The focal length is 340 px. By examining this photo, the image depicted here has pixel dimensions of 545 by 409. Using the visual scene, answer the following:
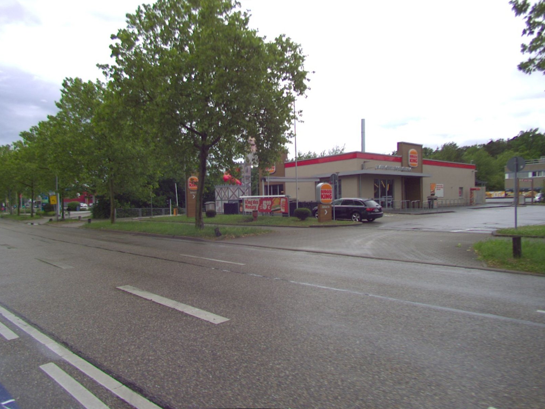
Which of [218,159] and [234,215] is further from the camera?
[234,215]

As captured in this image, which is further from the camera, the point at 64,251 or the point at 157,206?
the point at 157,206

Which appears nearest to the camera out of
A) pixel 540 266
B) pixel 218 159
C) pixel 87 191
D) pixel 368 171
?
pixel 540 266

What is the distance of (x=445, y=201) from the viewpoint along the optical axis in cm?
4092

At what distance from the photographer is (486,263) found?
8916 mm

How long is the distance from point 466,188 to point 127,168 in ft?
132

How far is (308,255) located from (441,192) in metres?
34.8

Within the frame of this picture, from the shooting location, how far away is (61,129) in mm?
23016

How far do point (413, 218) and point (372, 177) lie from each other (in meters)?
8.76

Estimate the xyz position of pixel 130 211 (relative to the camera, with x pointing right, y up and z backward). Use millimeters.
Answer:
(-17128, -797, -39857)

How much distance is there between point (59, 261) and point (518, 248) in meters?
12.3

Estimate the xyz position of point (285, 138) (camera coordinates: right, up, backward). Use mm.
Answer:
(715, 3464, -18510)

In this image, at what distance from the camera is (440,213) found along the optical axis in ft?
93.3

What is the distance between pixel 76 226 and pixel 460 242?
32.6 m

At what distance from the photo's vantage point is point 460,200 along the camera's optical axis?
43512 mm

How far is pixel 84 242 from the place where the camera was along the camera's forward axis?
15767 millimetres

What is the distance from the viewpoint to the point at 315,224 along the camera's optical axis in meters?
19.6

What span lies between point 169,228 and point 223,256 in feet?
35.2

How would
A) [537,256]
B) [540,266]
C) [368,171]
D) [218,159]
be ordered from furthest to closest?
[368,171] > [218,159] > [537,256] > [540,266]

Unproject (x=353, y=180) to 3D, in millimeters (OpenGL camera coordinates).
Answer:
(7109, 2102, -30742)

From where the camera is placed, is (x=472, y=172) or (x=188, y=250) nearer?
(x=188, y=250)

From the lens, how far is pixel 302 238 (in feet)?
49.6

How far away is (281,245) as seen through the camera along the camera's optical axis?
530 inches
